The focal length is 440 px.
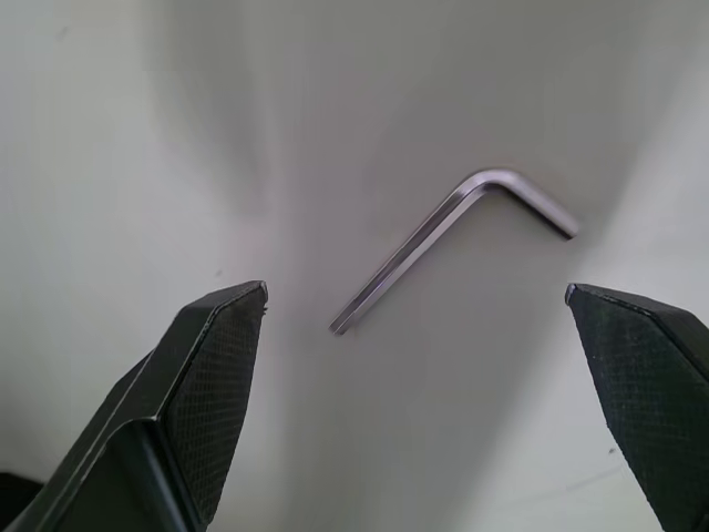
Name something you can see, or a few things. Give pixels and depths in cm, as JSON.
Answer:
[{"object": "loose hex key", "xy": [427, 235], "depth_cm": 12.2}]

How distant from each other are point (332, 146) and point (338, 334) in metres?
0.060

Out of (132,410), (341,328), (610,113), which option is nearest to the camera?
(132,410)

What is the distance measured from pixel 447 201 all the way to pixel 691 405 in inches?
2.79

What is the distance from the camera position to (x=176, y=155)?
0.133 metres

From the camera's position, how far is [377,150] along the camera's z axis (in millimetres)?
119

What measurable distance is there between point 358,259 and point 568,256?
0.194 feet

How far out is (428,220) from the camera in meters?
0.123

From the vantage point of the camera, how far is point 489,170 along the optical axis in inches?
4.44

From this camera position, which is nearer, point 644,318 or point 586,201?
point 644,318

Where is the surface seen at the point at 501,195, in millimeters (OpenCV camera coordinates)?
(39, -18, 114)

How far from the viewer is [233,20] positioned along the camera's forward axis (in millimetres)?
115

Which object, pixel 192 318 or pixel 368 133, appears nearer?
pixel 192 318

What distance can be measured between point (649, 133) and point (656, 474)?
0.078 meters

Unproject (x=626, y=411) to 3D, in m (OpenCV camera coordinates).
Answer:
(0.050, 0.026, 0.079)

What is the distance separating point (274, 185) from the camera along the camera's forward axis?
13.1 cm

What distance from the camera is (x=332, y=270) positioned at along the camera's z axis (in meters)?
0.138

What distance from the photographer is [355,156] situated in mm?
122
